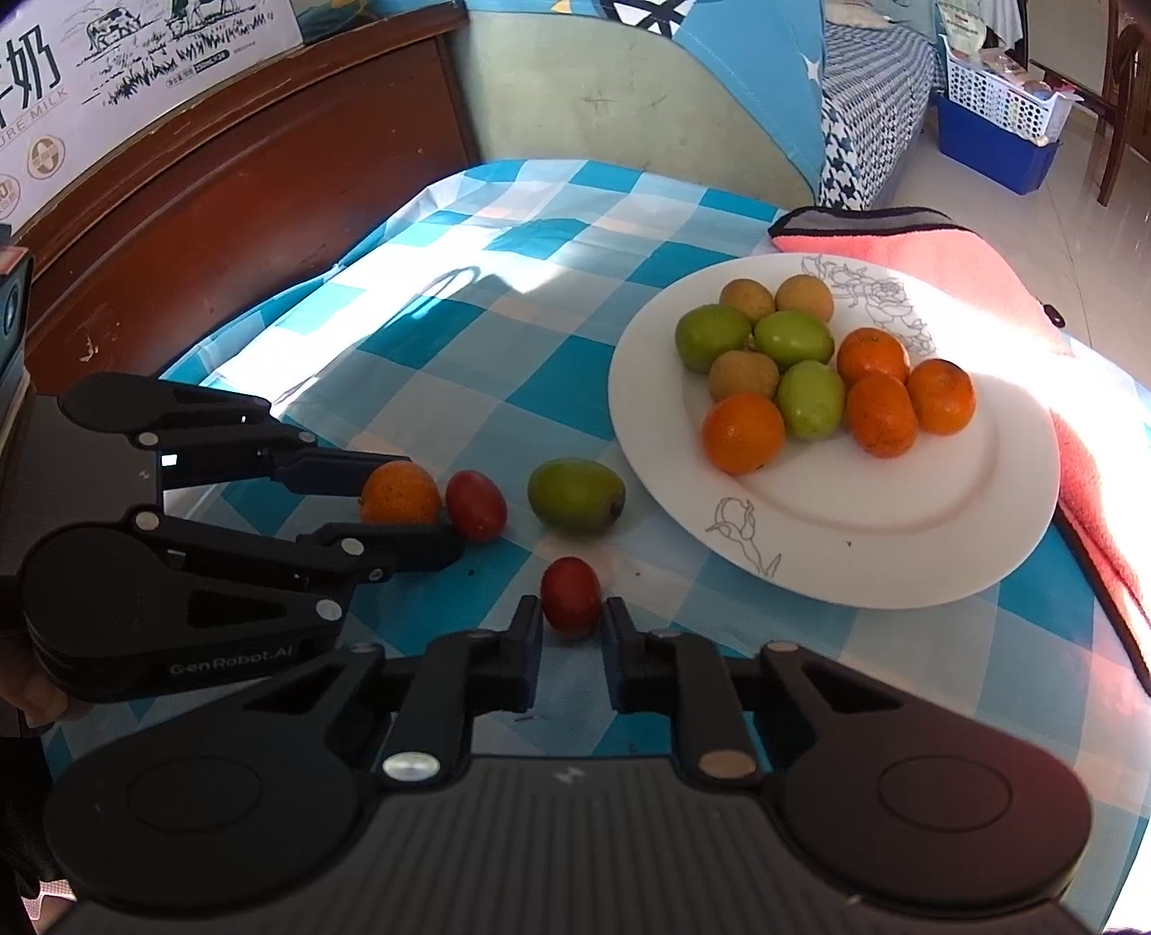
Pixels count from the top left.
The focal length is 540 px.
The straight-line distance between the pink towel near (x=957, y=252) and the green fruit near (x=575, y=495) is 267 mm.
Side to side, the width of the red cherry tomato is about 21 mm.
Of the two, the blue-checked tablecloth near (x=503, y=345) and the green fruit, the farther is the blue-checked tablecloth.
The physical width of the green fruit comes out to 35 mm.
